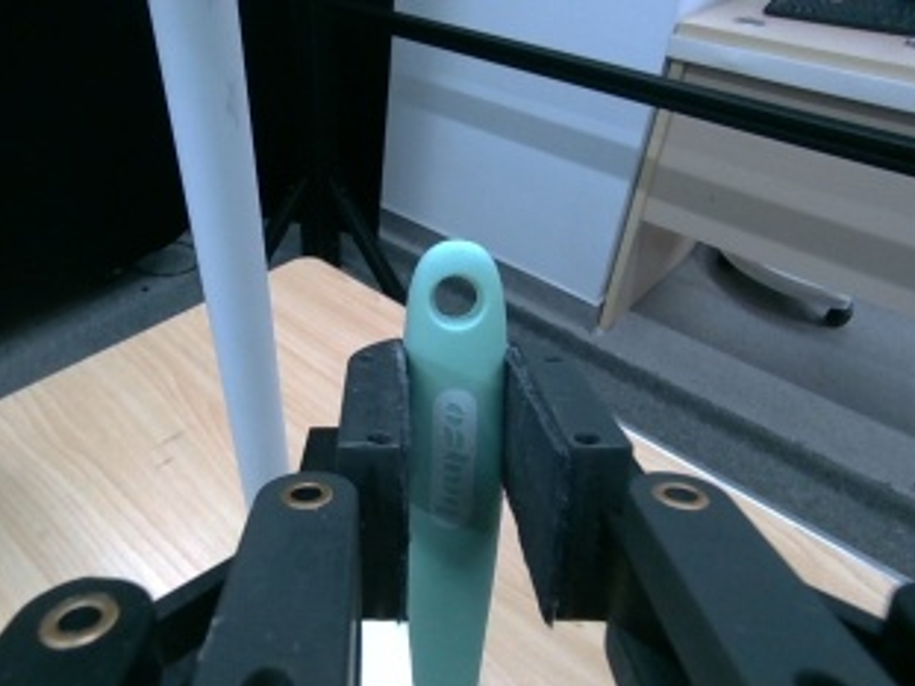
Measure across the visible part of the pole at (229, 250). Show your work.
True span ~ 1.9 cm
Edges: (194, 257), (263, 244)
Apparent span = sqrt((263 - 194)**2 + (257 - 244)**2) = 70 px
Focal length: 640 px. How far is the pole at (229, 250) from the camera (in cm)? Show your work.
Depth = focal length * true span / apparent span = 640 * 1.9 / 70 = 17.4 cm
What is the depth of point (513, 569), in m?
0.46
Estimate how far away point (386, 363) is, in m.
0.10
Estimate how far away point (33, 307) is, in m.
1.50
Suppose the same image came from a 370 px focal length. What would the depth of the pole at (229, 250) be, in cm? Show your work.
Depth = focal length * true span / apparent span = 370 * 1.9 / 70 = 10.0 cm
